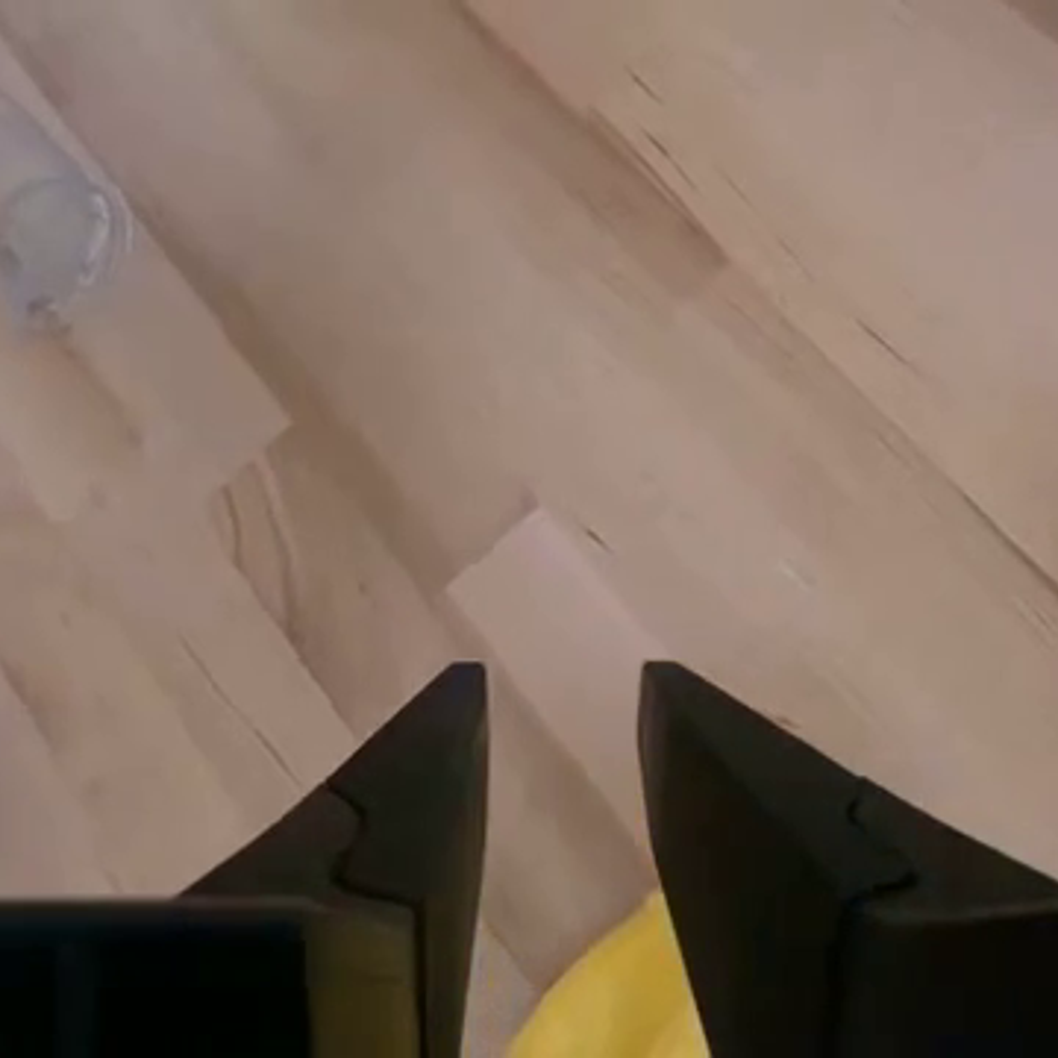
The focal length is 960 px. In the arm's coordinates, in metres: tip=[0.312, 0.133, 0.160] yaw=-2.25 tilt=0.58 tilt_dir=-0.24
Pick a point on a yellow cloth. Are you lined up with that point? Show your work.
Yellow cloth: at (615, 1012)
Where the gripper would land: (691, 693)
Offset right in the image ≈ -0.020 m
Offset up in the image ≈ -0.083 m
Image right, in the arm's axes = (cos(yaw), sin(yaw)) = (cos(-2.25), sin(-2.25)) = (-0.628, -0.778)
Image up, in the arm's axes = (-sin(yaw), cos(yaw)) = (0.778, -0.628)
Move = offset right × image right + offset up × image up = -0.020 × (-0.628, -0.778) + (-0.083) × (0.778, -0.628) = (-0.052, 0.068) m
New position = tip + move = (0.312, 0.133) + (-0.052, 0.068) = (0.260, 0.201) m
Distance to move = √((-0.052)² + 0.068²) = 0.086 m
Lined up (within 0.02 m)? 0.086 ≥ 0.02, so no
